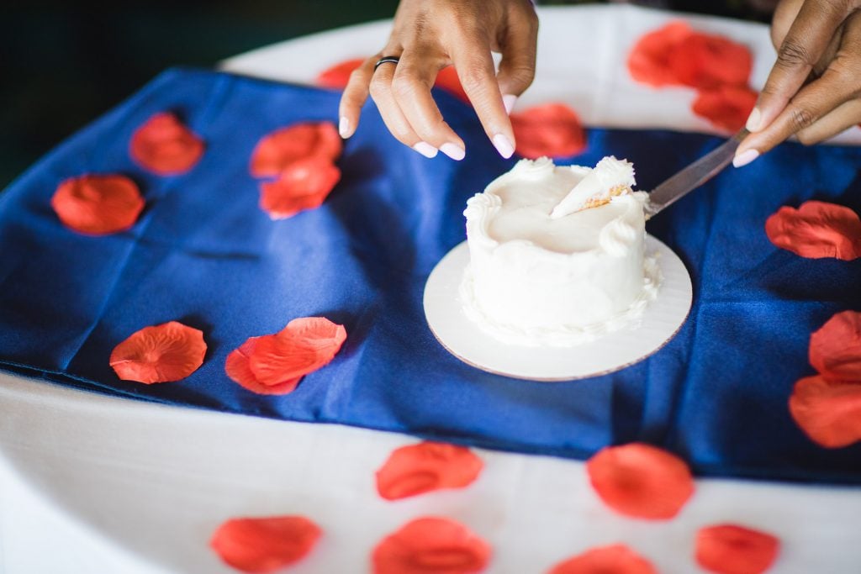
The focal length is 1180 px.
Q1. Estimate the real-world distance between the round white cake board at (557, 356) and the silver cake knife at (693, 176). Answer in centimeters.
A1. 16.8

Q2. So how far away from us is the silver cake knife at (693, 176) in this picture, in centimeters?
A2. 73.1

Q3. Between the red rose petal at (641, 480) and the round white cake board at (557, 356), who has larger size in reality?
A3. round white cake board

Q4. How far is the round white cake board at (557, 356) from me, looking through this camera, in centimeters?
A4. 64.1

